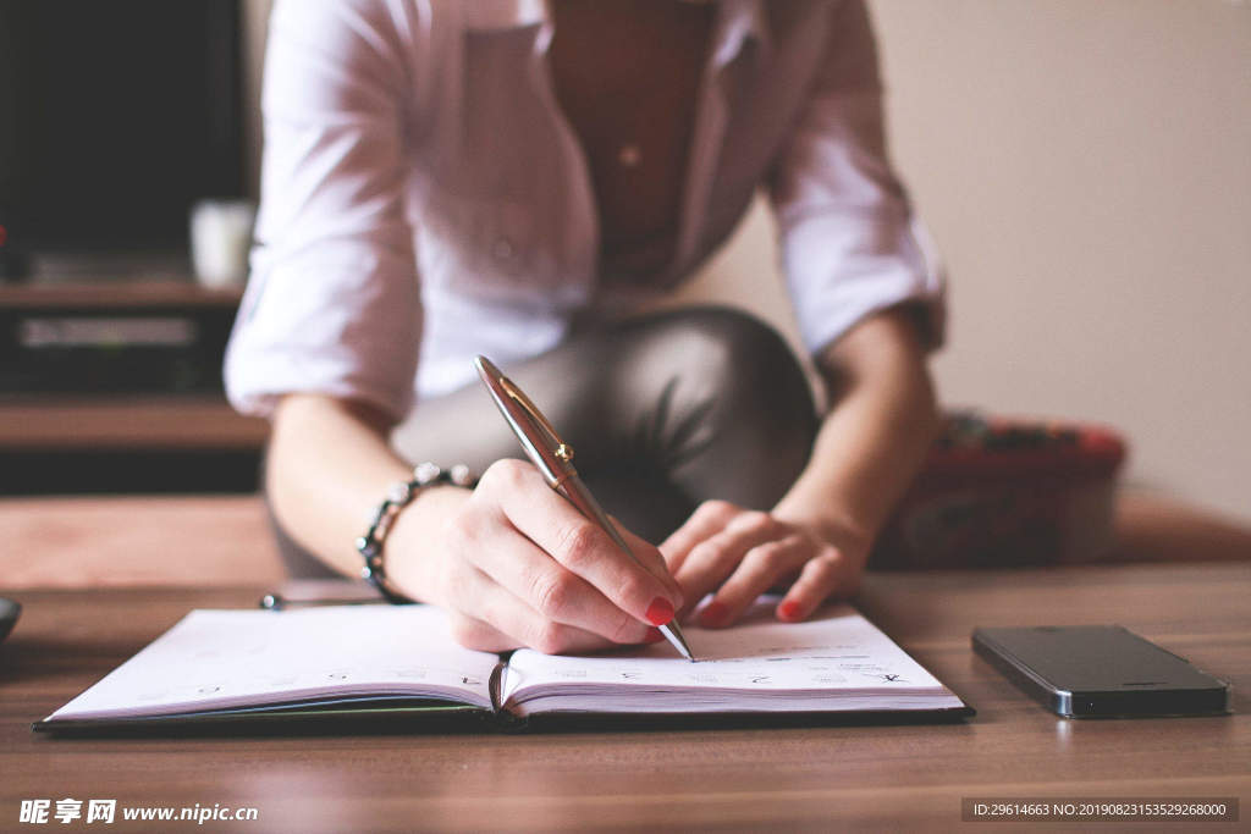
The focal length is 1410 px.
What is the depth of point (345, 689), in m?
0.431
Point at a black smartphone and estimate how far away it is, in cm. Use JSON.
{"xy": [1101, 673], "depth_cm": 45.8}
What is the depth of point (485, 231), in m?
0.844
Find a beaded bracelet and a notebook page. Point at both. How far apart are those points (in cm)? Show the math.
Beaded bracelet: at (392, 512), depth ~ 56.3 cm
Notebook page: at (291, 662), depth ~ 47.1 cm
Gap across the image ~ 4.8 cm
Depth gap = 56.3 - 47.1 = 9.2 cm
Distance = sqrt(gap across the image**2 + depth gap**2) = sqrt(4.8**2 + 9.2**2) = 10.4 cm
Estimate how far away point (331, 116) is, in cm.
69.5
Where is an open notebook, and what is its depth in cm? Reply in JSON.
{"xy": [485, 680], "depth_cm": 45.4}
